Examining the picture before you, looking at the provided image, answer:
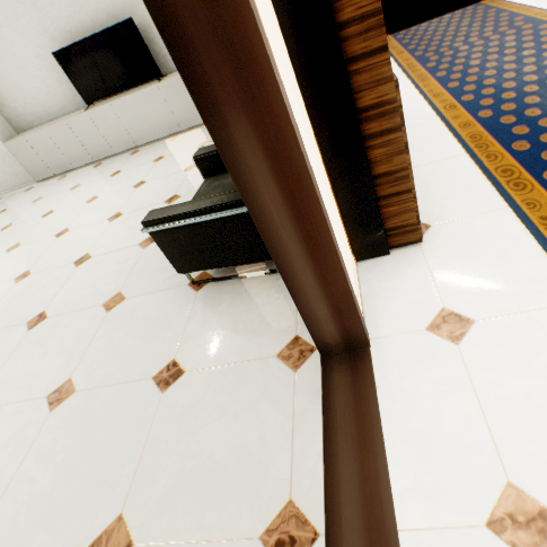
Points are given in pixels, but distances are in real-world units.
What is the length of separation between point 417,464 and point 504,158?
6.85ft

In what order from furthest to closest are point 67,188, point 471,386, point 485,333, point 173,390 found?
point 67,188, point 173,390, point 485,333, point 471,386

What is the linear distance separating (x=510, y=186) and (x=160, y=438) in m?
2.42

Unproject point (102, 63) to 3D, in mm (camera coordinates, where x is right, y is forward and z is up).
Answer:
(-2613, 5493, 3236)

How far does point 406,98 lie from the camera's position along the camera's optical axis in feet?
12.1

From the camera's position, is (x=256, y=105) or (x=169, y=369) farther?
(x=169, y=369)

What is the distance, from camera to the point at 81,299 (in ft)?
10.1

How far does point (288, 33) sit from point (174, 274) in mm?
1924

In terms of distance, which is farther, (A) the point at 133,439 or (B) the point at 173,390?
(B) the point at 173,390

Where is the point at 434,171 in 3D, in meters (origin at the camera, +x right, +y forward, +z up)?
(1.19, 2.54, 0.75)

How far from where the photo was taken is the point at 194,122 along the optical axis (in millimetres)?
5735

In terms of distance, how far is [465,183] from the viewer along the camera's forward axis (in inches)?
91.2

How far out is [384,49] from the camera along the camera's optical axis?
1.40 meters

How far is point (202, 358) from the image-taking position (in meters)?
2.09

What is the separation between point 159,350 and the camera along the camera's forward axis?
7.47ft

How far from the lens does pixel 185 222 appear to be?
2107 mm

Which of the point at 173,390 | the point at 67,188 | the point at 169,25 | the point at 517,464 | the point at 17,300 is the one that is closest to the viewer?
the point at 169,25

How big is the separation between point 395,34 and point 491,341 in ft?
20.6

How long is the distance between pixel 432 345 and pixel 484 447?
44 centimetres

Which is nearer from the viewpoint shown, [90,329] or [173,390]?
[173,390]

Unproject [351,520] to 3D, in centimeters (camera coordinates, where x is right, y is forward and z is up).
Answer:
(27, 128, -83)

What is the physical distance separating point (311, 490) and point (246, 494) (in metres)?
0.27

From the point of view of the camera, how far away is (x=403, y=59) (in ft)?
15.3
